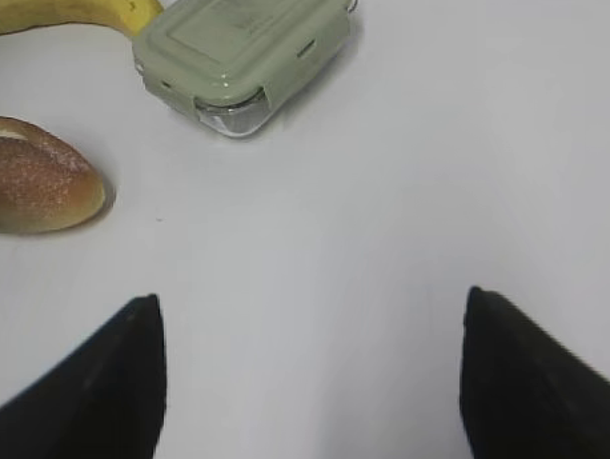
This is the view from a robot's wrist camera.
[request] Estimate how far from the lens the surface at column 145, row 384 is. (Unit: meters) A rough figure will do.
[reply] Around 0.11 meters
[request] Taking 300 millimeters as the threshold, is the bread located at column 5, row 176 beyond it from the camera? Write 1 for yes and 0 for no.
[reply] 1
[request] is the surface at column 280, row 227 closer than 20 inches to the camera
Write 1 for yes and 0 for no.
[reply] 1
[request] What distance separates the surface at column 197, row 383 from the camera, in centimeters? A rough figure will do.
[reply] Around 35 centimeters
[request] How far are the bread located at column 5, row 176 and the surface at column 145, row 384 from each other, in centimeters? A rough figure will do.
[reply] Around 30 centimeters
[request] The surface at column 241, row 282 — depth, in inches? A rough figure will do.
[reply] Around 15 inches
